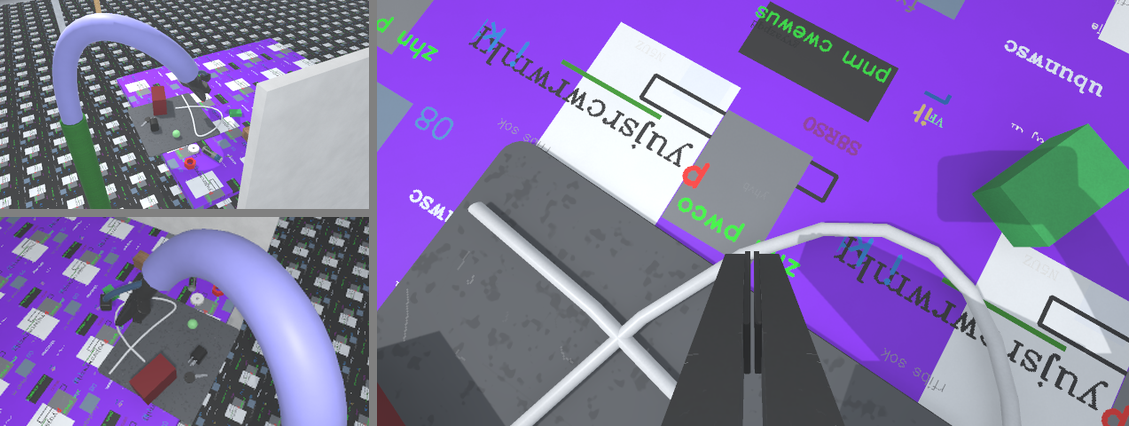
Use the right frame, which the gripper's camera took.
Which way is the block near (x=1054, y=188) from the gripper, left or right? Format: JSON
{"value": "right"}
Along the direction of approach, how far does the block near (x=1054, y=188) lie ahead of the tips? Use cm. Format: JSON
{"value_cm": 3.6}
